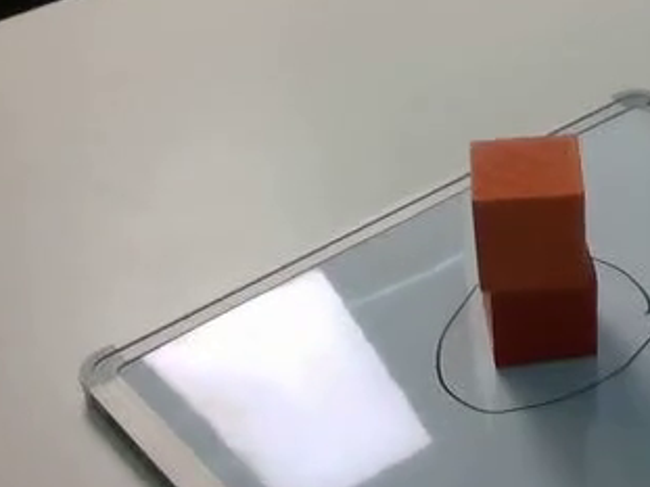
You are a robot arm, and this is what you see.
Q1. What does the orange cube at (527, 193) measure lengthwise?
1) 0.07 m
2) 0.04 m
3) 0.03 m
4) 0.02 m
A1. 1)

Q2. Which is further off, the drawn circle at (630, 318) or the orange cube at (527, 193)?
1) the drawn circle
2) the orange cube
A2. 1)

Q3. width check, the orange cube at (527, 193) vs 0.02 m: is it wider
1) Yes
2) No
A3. 1)

